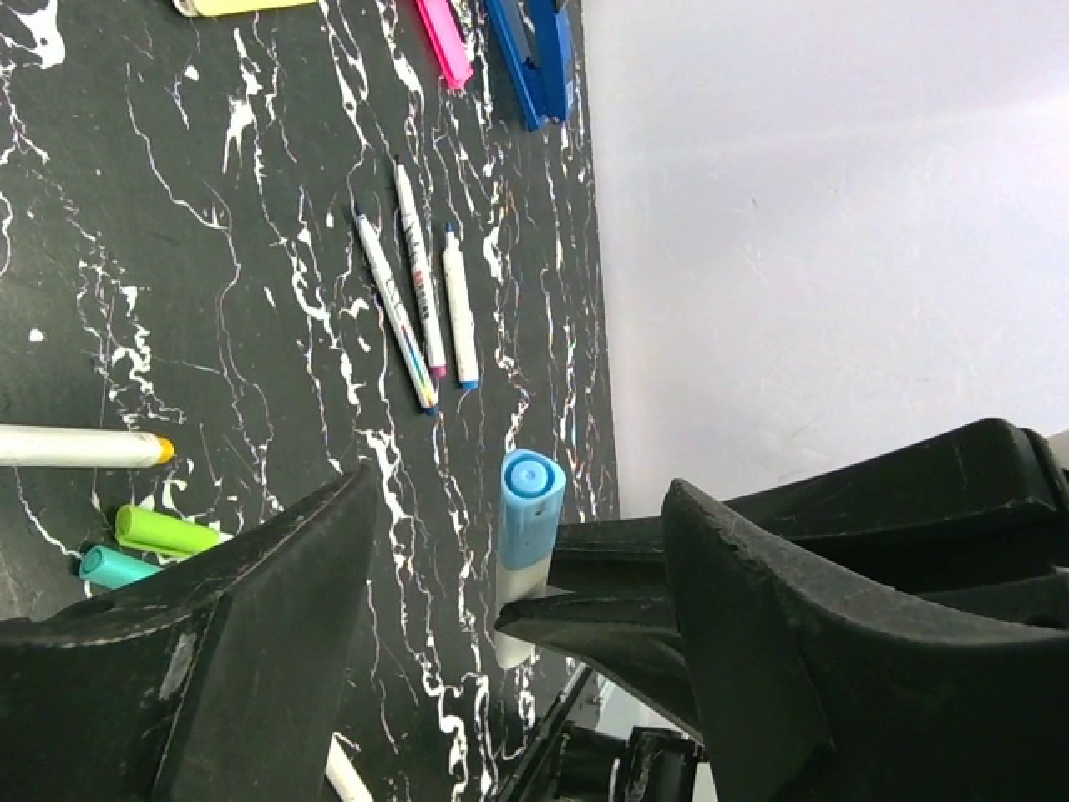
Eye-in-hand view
To slide the green cap at [146, 530] toward the centre of the photo, which side of it should you push on, right or left? left
Asked which side of the blue cap at [531, 480] the green cap at [146, 530] is on, which answer would be a lie, left or right? right
By the rule that equal-sized things look smaller with distance, which of two equal-sized objects at these positions would seem smallest, the blue cap at [531, 480] or the green cap at [146, 530]? the green cap
